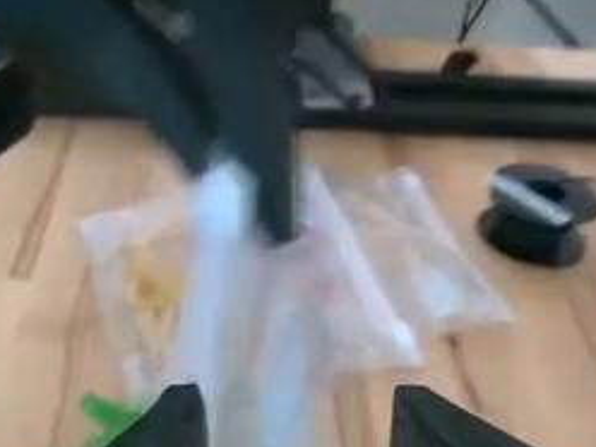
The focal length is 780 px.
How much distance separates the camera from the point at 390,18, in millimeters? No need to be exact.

3181

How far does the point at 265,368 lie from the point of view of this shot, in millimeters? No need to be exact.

156

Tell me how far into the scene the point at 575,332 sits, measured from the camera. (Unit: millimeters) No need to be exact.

435

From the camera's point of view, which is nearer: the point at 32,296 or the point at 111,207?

point at 32,296

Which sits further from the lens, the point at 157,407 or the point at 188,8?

point at 188,8

